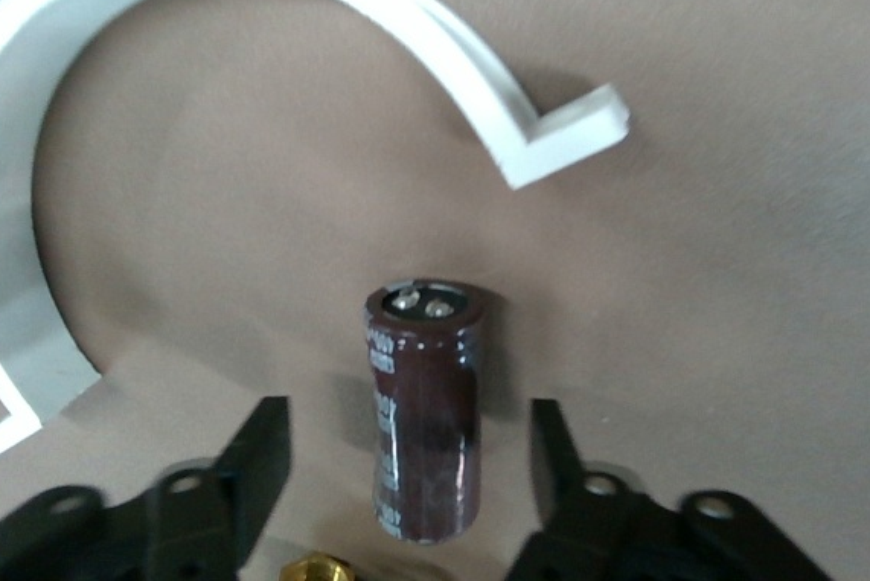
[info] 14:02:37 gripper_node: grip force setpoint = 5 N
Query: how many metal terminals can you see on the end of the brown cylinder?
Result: two of them
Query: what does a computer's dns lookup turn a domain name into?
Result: an ip address
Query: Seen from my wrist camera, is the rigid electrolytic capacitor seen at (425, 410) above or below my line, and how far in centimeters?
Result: Around 2.0 centimetres up, I think.
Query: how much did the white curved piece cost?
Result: can't tell from a photo
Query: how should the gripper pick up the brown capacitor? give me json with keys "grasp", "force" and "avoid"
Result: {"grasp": "close the jaws on either side of the cylinder's body", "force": "gentle but firm", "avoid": "touching or bridging the metal terminals, since it could hold a charge"}
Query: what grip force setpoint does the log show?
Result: the log shows a grip force setpoint of 5 N.
